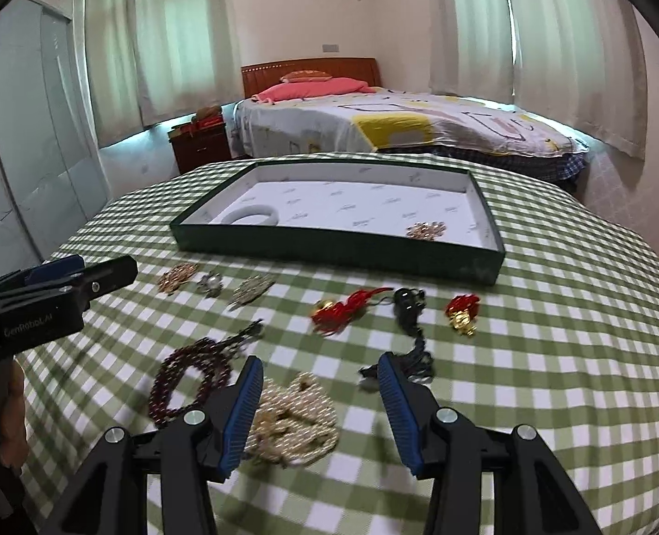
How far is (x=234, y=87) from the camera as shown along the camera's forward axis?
1988mm

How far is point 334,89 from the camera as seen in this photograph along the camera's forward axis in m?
1.933

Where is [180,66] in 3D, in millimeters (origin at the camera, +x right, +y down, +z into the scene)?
(-1227, -1758, 1714)

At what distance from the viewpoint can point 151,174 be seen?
2148 mm

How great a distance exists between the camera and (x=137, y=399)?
0.146 m

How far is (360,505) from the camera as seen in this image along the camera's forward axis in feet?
0.319

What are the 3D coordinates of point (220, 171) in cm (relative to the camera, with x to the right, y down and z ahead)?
(-22.5, -20.5, 54.0)

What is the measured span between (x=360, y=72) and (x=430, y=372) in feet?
10.050

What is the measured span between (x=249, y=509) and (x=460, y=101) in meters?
1.946

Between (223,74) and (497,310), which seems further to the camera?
(223,74)

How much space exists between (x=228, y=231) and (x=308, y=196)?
0.149 meters

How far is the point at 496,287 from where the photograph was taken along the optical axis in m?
0.210

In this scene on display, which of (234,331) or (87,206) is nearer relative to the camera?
(234,331)

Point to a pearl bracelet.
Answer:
(297, 421)

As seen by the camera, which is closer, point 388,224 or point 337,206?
point 388,224

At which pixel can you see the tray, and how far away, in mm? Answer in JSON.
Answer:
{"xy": [341, 253], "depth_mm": 237}

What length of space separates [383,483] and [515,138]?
1.136 meters

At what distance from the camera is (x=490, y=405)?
13.2 cm

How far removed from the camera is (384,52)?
2.227 m

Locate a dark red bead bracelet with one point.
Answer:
(188, 382)
